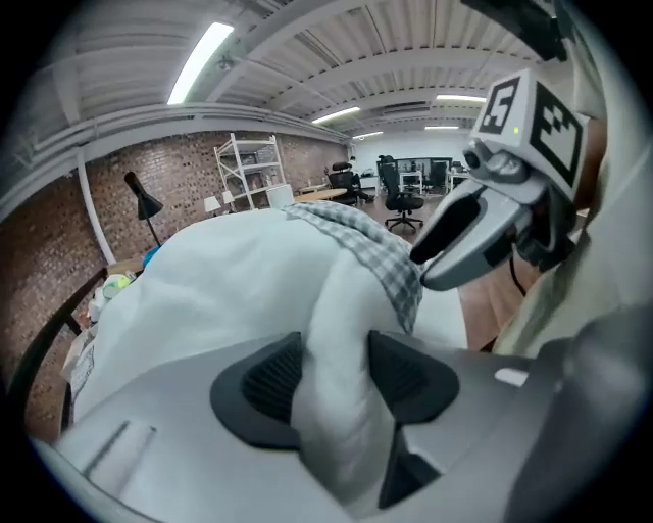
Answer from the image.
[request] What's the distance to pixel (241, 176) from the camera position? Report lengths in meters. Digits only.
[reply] 2.07
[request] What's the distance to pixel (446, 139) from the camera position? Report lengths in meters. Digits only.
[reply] 3.89
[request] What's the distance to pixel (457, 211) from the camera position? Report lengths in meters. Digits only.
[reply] 0.14
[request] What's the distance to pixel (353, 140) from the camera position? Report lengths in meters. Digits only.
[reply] 5.35
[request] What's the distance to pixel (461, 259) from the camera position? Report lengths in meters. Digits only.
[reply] 0.10
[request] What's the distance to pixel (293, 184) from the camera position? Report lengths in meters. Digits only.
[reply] 3.87
